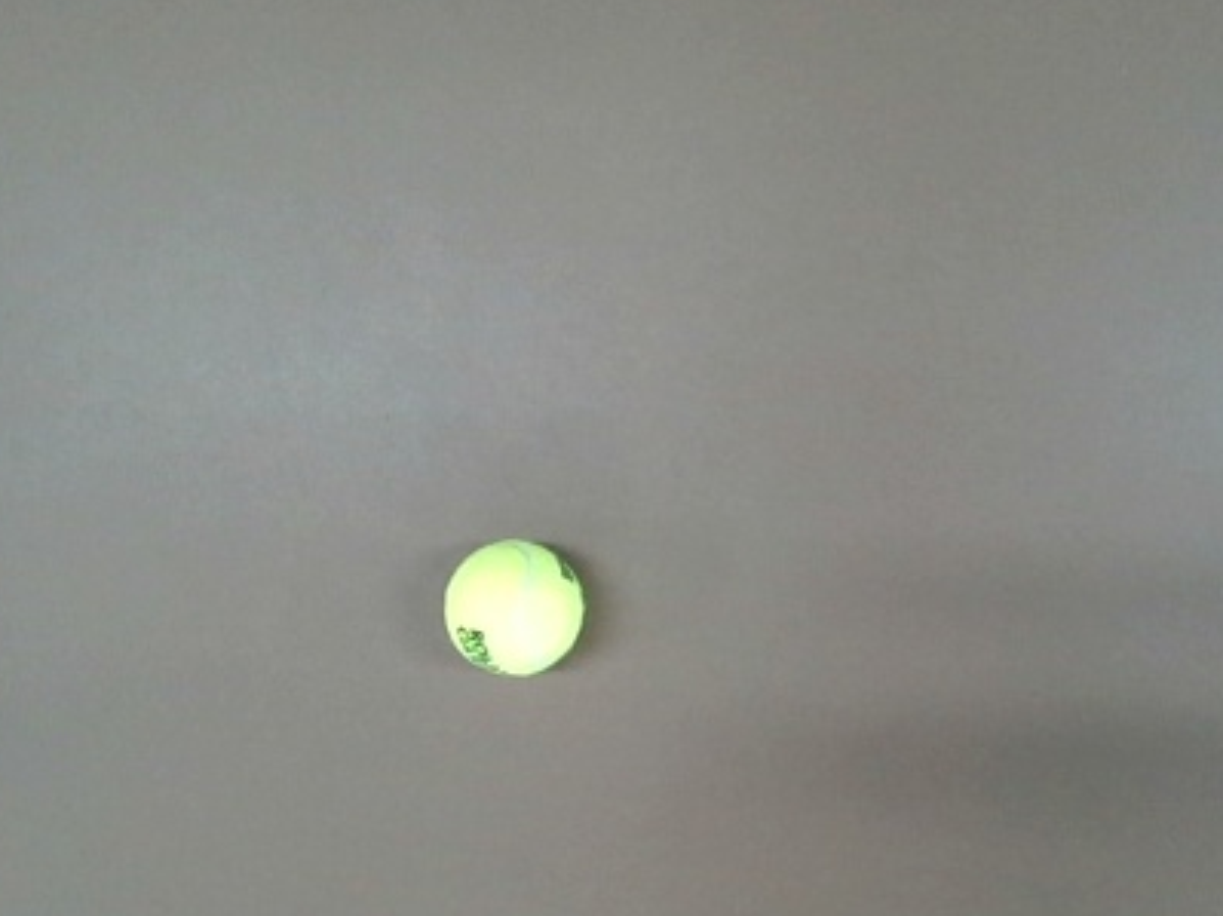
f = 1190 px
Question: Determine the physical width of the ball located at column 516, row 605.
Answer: 68 millimeters

